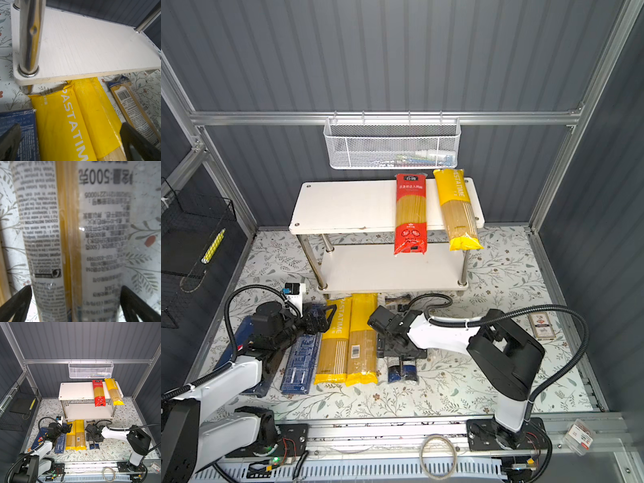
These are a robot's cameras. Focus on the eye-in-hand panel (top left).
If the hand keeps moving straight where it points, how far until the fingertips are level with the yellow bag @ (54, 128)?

4 cm ahead.

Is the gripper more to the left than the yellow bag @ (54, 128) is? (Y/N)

N.

